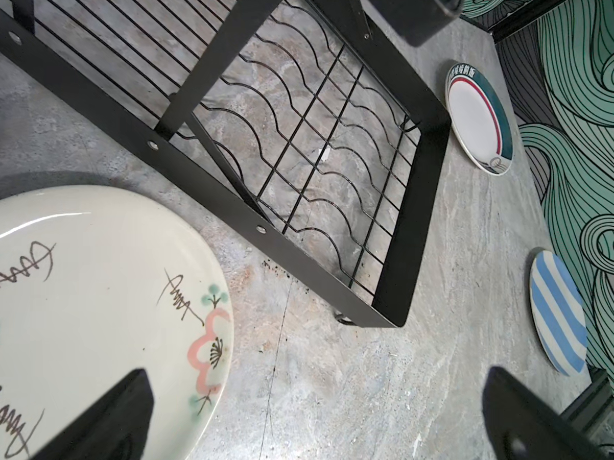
1. How far ahead of the fingertips is the rack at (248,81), measured along the gripper's pointing direction (millimeters)? Tell me briefly.
Around 301 millimeters to go.
2. What planar nudge makes the fingers point straight at the rack (millimeters)? Answer in a sentence.
The offset is 68 millimeters to the left and 17 millimeters up.
3. For alignment with the cream flowered plate at (70,288), is a rightward move of the end effector required? Reply YES or NO.
NO
